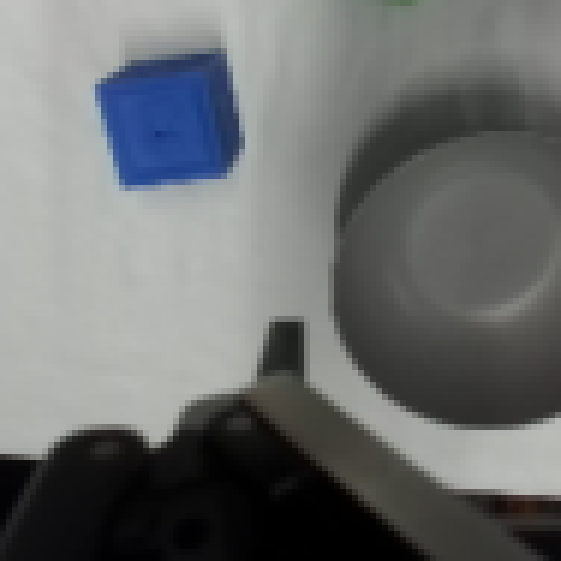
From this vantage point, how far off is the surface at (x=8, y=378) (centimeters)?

50.7cm

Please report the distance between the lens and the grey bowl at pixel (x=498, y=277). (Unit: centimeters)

43.4cm

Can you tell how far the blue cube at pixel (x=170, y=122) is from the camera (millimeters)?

370mm

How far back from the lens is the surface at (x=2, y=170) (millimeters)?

442mm

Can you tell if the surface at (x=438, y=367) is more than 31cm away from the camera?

Yes

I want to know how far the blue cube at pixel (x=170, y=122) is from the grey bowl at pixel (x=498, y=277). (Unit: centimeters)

21.5cm

